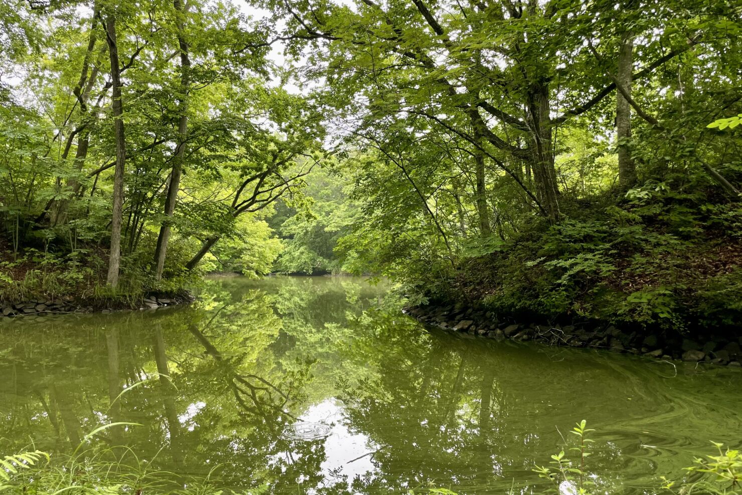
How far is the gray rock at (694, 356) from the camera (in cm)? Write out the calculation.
Edge pixels: (681, 355), (704, 356)
True span ≈ 27.7 cm
Span in the image = sqrt((704 - 681)^2 + (356 - 355)^2) = 23 px
Focal length ≈ 370 px
Distance = focal length * true span / span in the image = 370 * 27.7 / 23 = 445.6 cm
